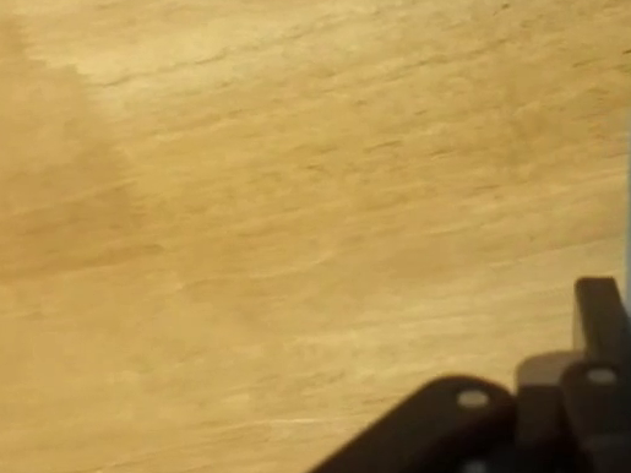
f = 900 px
**depth from camera for pixel (x=310, y=22)
In meters, please. Digits only.**
0.319

**Say how much deeper pixel (x=72, y=352) sits than pixel (x=328, y=229). In meters, please. Digits only.**
0.054

**In this picture, how far from the camera is pixel (x=294, y=300) in meters? Digits only.**
0.361

**What is the distance between pixel (x=294, y=300) and pixel (x=409, y=332), measured point to point in meters? Digits only.**
0.047

